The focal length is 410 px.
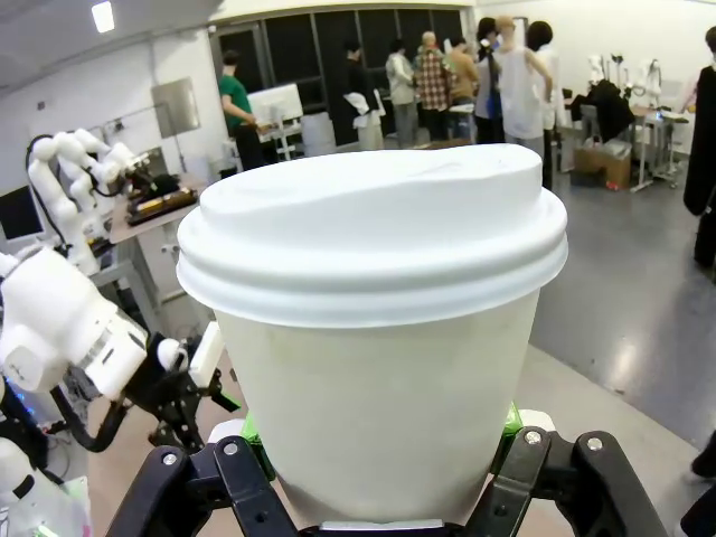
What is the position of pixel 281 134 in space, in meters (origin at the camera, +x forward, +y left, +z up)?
(4.815, 0.961, 1.772)

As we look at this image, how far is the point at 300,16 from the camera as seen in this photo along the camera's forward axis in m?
5.528

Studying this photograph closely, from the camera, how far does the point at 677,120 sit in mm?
3282

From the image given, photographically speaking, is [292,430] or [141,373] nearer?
[292,430]

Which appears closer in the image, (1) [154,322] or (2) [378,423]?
(2) [378,423]

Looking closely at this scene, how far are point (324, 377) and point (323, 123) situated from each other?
15.231 ft

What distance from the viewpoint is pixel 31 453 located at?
5.022 ft

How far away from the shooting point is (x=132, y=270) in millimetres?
1857

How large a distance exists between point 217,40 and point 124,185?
14.682 feet

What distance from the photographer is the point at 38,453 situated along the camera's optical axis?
1592 millimetres

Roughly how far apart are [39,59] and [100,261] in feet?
15.140

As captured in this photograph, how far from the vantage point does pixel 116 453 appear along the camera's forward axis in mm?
612

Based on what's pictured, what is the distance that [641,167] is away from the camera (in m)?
3.520

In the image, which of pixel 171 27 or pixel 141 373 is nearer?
pixel 141 373

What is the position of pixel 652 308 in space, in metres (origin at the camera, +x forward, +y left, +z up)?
(1.962, -1.736, -0.183)

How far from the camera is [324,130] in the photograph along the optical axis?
4386 mm

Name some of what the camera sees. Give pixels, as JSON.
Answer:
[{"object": "upright white lidded cup", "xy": [375, 358]}]

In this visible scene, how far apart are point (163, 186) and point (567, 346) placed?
2.326 meters
